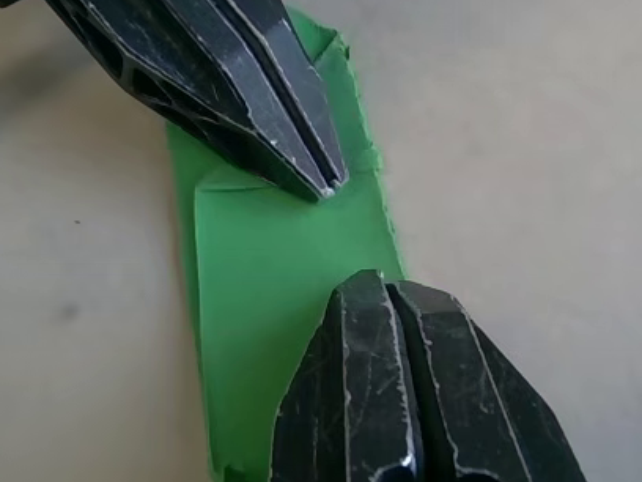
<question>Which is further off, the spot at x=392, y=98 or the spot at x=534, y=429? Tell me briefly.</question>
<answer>The farther one is the spot at x=392, y=98.</answer>
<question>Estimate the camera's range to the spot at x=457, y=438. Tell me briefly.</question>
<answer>Somewhere near 0.061 m.</answer>
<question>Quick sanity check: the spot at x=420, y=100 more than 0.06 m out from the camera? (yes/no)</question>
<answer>Yes</answer>
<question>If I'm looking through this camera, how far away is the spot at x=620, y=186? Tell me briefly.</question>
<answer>Approximately 0.111 m.</answer>
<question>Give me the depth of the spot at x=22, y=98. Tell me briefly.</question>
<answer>The spot at x=22, y=98 sits about 0.129 m away.</answer>
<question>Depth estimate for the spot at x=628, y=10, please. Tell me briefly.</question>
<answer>Depth: 0.130 m.</answer>
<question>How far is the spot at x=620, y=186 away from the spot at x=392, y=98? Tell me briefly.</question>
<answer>Looks like 0.047 m.</answer>
